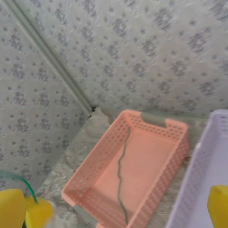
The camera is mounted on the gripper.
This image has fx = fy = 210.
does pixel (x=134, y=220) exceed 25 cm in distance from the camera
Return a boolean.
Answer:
true
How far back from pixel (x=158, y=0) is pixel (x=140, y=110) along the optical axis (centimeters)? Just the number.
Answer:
33.6
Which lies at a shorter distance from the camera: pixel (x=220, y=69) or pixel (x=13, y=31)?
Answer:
pixel (x=220, y=69)
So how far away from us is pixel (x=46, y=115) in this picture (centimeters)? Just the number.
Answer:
76.0
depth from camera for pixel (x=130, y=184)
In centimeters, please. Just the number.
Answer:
54.9
